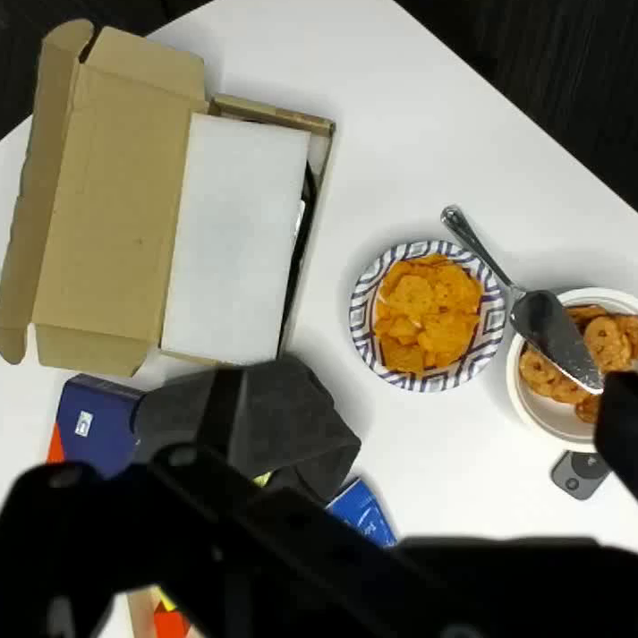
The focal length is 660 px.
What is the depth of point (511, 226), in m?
0.65
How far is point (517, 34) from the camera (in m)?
1.36
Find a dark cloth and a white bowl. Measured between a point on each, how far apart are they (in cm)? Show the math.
Dark cloth: pixel (254, 424), depth ≈ 64.0 cm
White bowl: pixel (520, 387), depth ≈ 63.2 cm
Offset across the image ≈ 25.9 cm
Depth offset = 64.0 − 63.2 = 0.8 cm
Distance = √(offset across the image² + depth offset²) = √(25.9² + 0.8²) = 25.9 cm
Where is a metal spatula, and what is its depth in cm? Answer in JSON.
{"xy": [548, 329], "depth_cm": 59.2}
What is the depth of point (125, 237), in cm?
62.8
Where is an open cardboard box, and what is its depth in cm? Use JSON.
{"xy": [116, 209], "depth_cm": 62.3}
